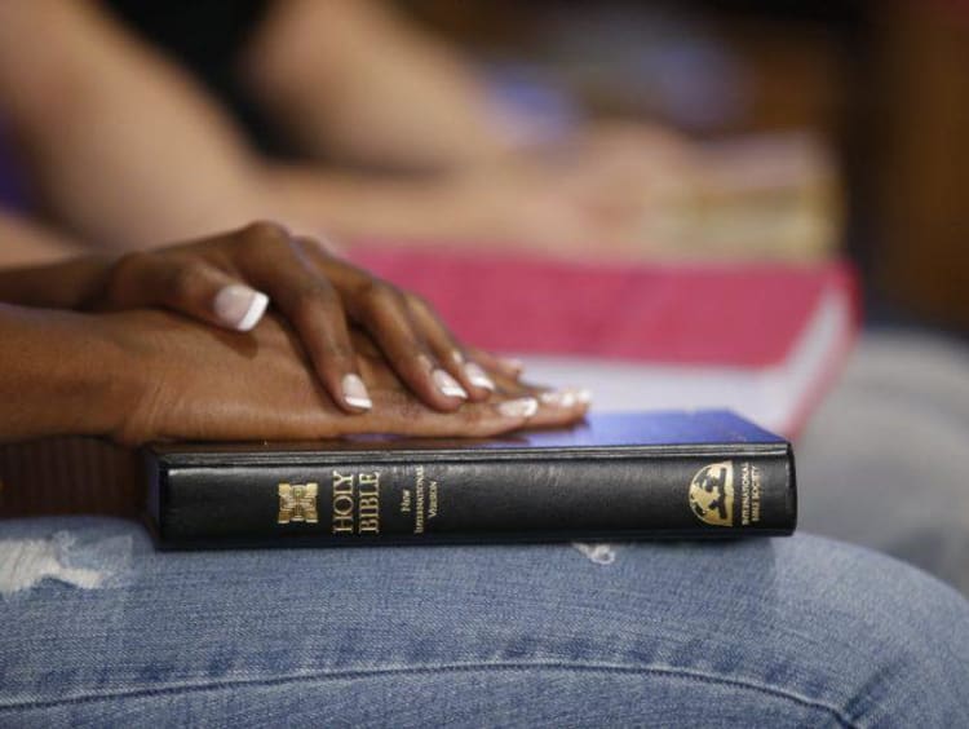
Along the viewing direction, how far away is the black book seen at (479, 489)?
=> roughly 540 mm
Tell me the distance from the viewpoint to the point at (35, 366).
=> roughly 533 mm
Distance of the point at (437, 626) from the lens?
=> roughly 523 mm
what is distance of the point at (178, 347) to the camera
=> roughly 565 mm
How much distance separates the camera from the point at (344, 473)?
=> roughly 534 mm
how far between the black book seen at (479, 489) and the point at (178, 347)
=> roughly 104 mm
